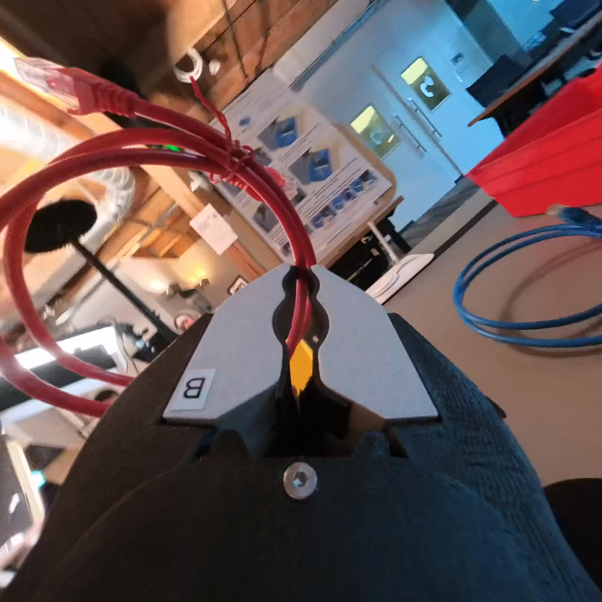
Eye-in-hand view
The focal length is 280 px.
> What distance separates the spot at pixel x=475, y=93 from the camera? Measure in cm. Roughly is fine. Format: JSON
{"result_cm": 243}
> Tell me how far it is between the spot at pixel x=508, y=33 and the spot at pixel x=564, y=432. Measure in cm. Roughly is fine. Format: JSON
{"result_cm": 608}
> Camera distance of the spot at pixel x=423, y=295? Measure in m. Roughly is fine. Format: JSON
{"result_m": 0.46}
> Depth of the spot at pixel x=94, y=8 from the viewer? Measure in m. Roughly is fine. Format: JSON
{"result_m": 2.12}
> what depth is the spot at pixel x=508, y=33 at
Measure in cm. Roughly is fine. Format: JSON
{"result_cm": 380}
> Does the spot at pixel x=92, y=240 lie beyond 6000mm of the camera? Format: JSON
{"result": false}
